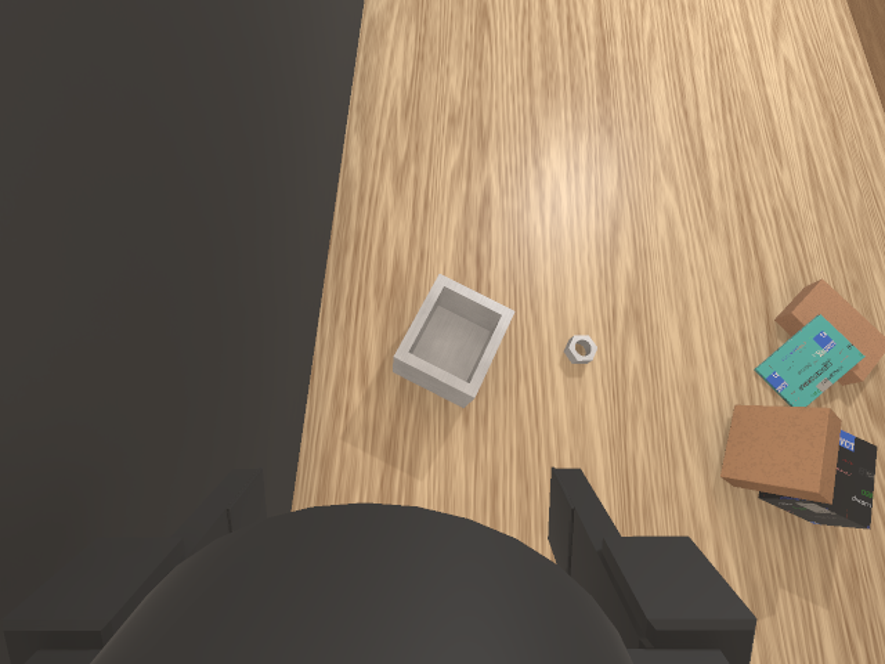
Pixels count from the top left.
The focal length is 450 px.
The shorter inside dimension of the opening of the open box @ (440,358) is 5.7 centimetres.
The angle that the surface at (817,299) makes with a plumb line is 90°.
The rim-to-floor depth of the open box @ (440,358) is 4.6 centimetres.
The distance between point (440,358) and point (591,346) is 14.8 centimetres.
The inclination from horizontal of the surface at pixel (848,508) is 0°.
